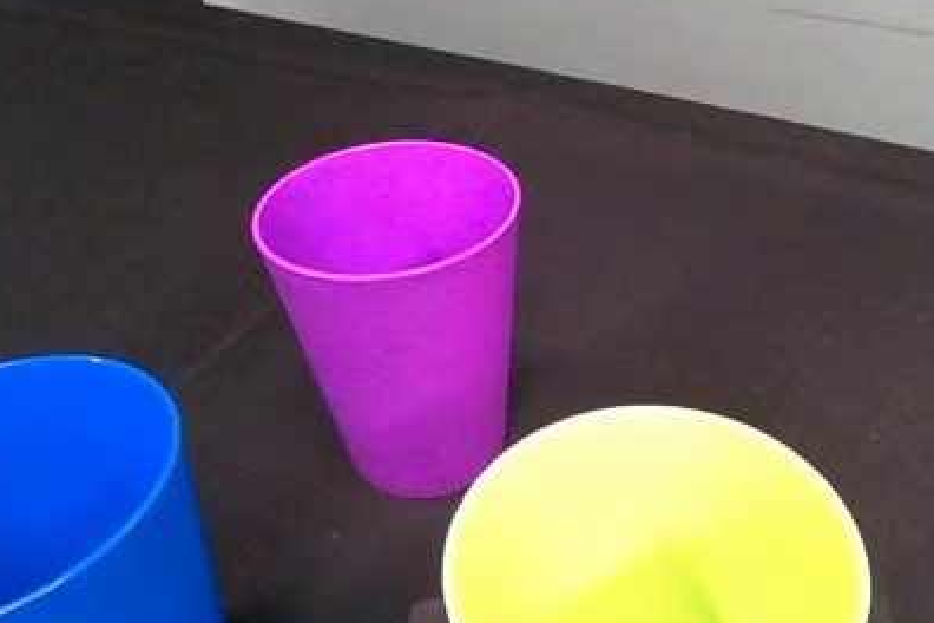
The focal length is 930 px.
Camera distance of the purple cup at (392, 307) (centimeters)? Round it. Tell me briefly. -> I'd estimate 20 cm.
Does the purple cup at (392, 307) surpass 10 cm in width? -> no
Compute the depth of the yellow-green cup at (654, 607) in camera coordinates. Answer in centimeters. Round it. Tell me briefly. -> Roughly 18 cm from the viewpoint.
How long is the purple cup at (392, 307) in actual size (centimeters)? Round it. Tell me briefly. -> That's around 9 cm.
